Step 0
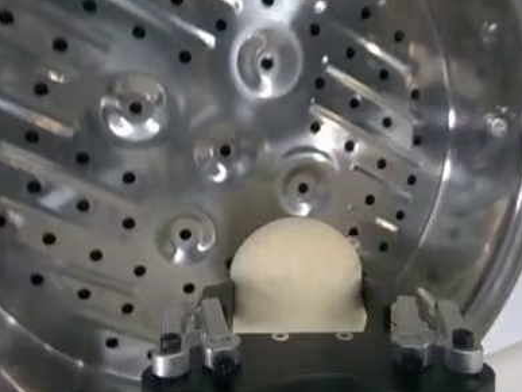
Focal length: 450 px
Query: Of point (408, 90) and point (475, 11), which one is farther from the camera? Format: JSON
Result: {"result": "point (408, 90)"}
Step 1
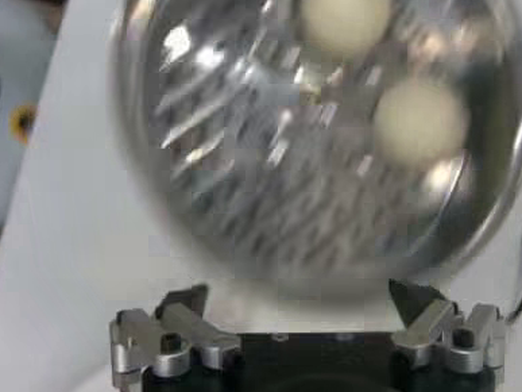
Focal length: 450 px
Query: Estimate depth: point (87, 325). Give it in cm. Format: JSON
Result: {"result_cm": 46.0}
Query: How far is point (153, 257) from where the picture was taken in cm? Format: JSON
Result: {"result_cm": 47.2}
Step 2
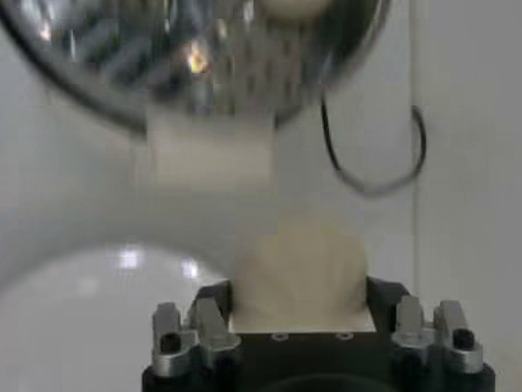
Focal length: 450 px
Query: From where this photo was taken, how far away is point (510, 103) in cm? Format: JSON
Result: {"result_cm": 48.1}
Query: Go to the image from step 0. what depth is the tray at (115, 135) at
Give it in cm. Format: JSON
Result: {"result_cm": 22.7}
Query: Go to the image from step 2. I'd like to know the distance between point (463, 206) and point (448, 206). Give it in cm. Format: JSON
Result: {"result_cm": 1.9}
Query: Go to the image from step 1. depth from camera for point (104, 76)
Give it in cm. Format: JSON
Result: {"result_cm": 47.2}
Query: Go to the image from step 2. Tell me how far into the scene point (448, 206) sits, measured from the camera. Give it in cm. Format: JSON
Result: {"result_cm": 45.8}
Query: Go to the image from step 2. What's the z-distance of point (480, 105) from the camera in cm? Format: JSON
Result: {"result_cm": 47.9}
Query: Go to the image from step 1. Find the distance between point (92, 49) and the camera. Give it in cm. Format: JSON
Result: {"result_cm": 47.2}
